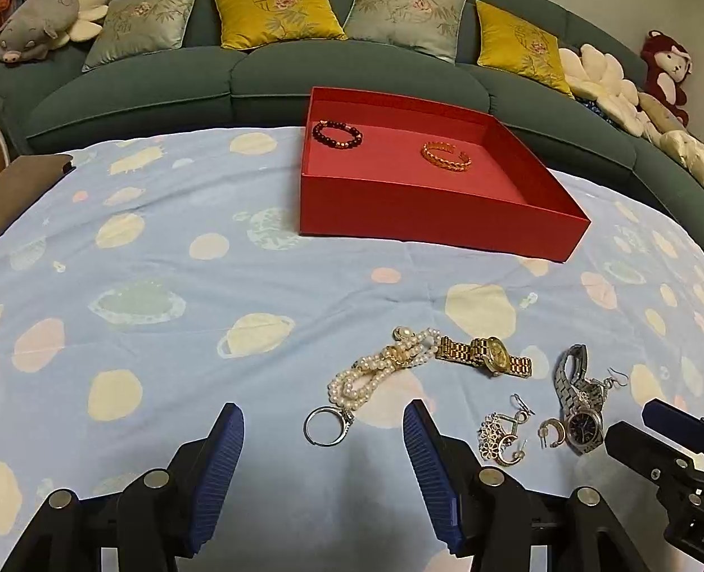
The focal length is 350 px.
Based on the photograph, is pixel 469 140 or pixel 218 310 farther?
pixel 469 140

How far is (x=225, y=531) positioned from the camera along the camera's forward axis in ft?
0.378

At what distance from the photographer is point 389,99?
1.283 feet

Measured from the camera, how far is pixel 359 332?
0.199 meters

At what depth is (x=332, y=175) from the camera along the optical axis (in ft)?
1.038

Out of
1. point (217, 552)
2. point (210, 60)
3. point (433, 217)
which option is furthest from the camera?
point (210, 60)

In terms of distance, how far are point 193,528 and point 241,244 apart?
8.06 inches

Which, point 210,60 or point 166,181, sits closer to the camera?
point 166,181

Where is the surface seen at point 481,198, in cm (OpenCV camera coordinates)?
(9.1, -6.3, 22.9)

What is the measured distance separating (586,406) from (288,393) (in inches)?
6.79

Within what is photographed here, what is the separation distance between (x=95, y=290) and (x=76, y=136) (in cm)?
92.7

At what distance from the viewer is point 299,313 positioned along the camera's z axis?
20.3cm

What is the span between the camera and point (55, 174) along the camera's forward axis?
28.9 centimetres

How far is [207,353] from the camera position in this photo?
0.575ft

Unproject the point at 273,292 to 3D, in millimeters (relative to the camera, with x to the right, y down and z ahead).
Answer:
(-48, 4, 211)

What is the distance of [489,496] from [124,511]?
0.084m

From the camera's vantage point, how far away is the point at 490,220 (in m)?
0.245
